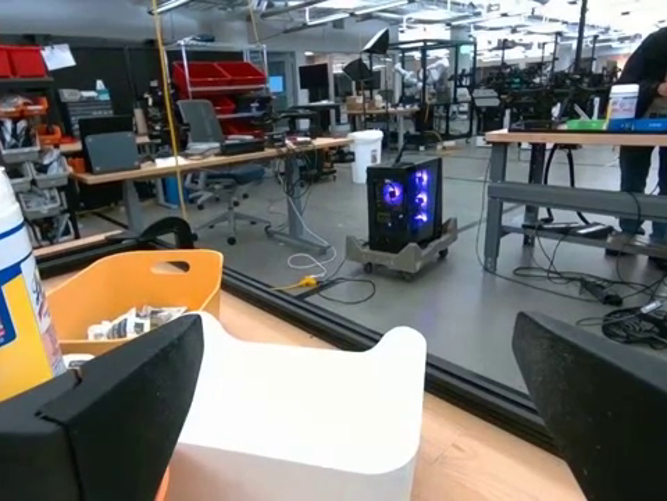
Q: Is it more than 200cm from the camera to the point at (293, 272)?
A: yes
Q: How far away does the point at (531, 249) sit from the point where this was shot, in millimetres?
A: 3104mm
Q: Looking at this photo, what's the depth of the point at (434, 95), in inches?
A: 200.1in
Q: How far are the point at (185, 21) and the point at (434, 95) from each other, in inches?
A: 108.8in
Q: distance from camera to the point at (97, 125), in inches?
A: 91.7in
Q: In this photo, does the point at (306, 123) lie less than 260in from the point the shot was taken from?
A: yes
